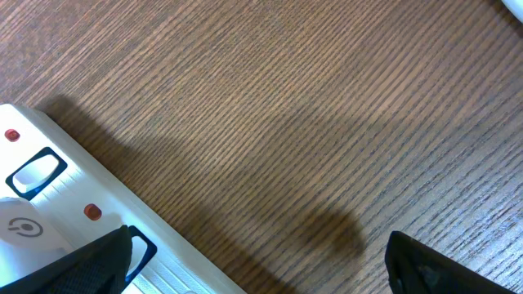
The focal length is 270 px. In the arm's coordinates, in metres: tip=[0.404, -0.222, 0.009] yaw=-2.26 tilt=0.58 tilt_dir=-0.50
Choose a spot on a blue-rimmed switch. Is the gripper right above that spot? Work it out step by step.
Blue-rimmed switch: pixel (144, 250)
Where the gripper would land: (264, 233)
Error right in the picture ~ -0.047 m
Error up in the picture ~ -0.005 m
Picture right, in the arm's axes = (cos(yaw), sin(yaw)) = (cos(-2.26), sin(-2.26)) = (-0.636, -0.772)
Picture up, in the arm's axes = (-sin(yaw), cos(yaw)) = (0.772, -0.636)
Move = error right * picture right + error up * picture up = -0.047 * (-0.636, -0.772) + (-0.005) * (0.772, -0.636) = (0.026, 0.039) m
Goal = tip + move = (0.404, -0.222) + (0.026, 0.039) = (0.430, -0.183) m
Length of the move = sqrt(0.026**2 + 0.039**2) = 0.047 m
Lined up (within 0.02 m)? 0.047 >= 0.02, so no
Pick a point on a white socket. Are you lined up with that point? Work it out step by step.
White socket: pixel (49, 196)
Where the gripper would land: (264, 233)
Error right in the picture ~ -0.091 m
Error up in the picture ~ 0.016 m
Picture right, in the arm's axes = (cos(yaw), sin(yaw)) = (cos(-2.26), sin(-2.26)) = (-0.636, -0.772)
Picture up, in the arm's axes = (-sin(yaw), cos(yaw)) = (0.772, -0.636)
Move = error right * picture right + error up * picture up = -0.091 * (-0.636, -0.772) + 0.016 * (0.772, -0.636) = (0.070, 0.060) m
Goal = tip + move = (0.404, -0.222) + (0.070, 0.060) = (0.474, -0.162) m
Length of the move = sqrt(0.070**2 + 0.060**2) = 0.092 m
Lined up (within 0.02 m)? 0.092 >= 0.02, so no
